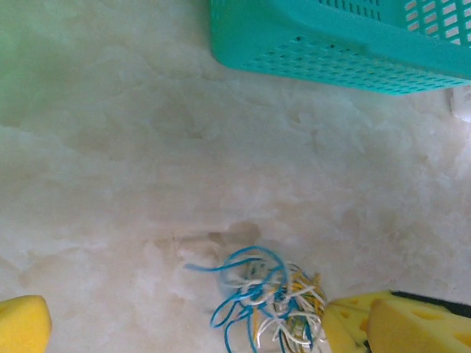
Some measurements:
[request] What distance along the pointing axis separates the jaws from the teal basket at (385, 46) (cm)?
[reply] 8.9
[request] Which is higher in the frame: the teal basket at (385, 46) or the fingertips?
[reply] the teal basket at (385, 46)
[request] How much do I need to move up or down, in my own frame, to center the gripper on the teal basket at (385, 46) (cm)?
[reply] up 7.1
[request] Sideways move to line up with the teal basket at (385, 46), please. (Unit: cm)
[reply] right 8.0
